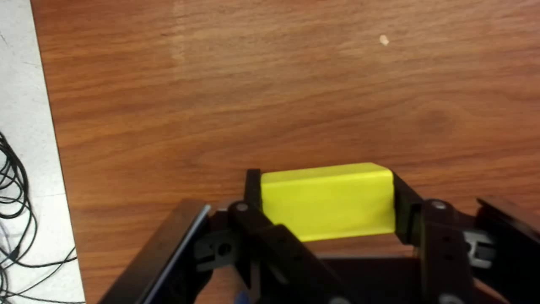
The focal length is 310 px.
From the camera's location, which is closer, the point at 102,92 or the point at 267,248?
the point at 267,248

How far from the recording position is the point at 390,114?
17.9cm

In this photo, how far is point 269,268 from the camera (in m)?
0.088

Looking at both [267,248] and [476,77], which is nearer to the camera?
[267,248]

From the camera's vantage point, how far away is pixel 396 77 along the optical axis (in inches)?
6.95

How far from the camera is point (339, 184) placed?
0.480 feet

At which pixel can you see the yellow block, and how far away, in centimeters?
[338,206], 14.7 centimeters

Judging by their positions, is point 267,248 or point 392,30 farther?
point 392,30

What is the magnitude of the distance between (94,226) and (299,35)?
17.2 cm

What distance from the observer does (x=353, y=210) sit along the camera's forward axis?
0.148 meters

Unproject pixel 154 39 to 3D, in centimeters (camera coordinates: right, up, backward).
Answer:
(-6.8, 6.6, -18.0)

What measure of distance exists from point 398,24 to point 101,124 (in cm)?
18.3

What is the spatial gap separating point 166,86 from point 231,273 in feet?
0.399

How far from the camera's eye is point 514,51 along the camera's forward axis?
6.76 inches

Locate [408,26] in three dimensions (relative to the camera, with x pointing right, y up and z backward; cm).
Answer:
(7.7, 7.1, -17.3)

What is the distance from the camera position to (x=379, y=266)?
0.301ft

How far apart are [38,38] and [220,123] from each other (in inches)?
4.67

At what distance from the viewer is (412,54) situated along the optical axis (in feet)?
0.573
